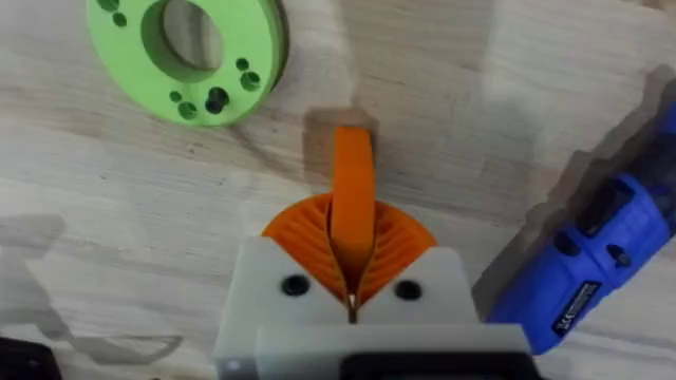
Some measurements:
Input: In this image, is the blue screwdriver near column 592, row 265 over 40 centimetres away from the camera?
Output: Nope.
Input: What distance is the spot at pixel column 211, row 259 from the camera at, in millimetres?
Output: 285
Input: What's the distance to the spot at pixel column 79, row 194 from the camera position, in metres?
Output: 0.26
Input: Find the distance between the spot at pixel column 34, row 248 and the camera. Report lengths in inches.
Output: 11
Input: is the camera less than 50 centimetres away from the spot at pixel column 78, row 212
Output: Yep.
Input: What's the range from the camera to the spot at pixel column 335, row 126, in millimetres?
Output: 220
